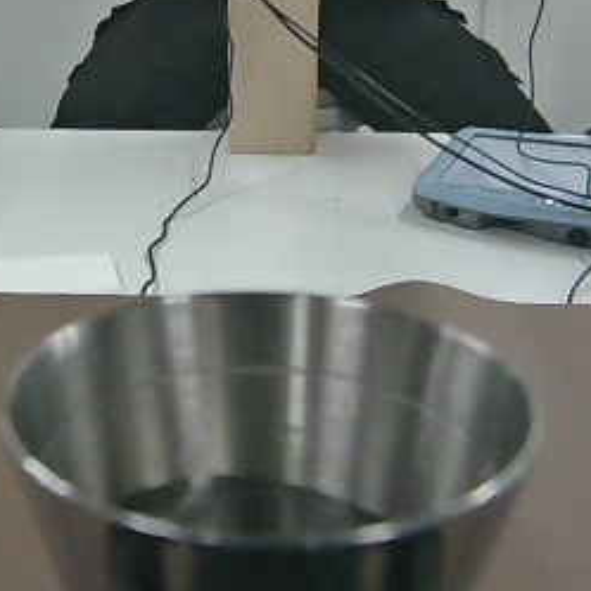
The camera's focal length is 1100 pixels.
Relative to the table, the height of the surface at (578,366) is 0.0 cm.
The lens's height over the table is 25.5 cm.
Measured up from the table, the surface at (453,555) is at 12.4 cm.
